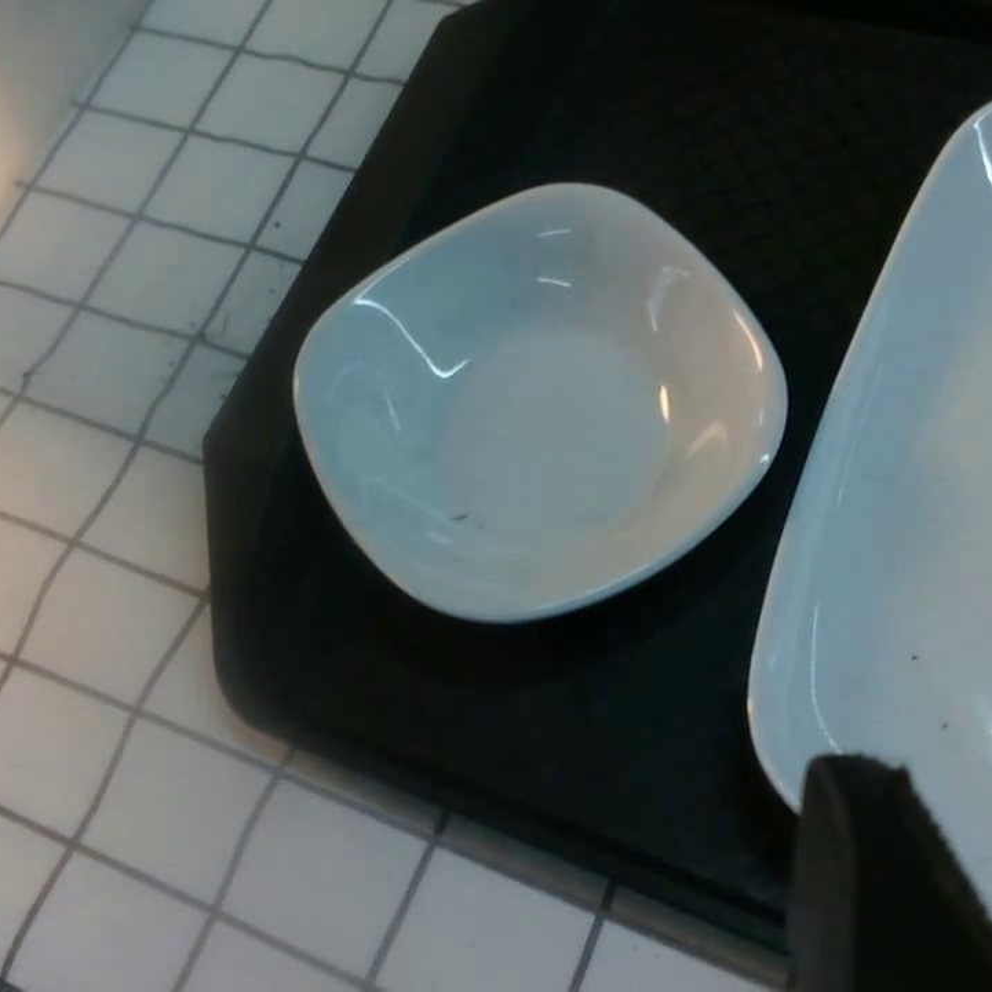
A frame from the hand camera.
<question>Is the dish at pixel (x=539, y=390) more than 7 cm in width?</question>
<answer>yes</answer>
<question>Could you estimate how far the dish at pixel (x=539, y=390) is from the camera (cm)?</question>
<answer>38.3 cm</answer>
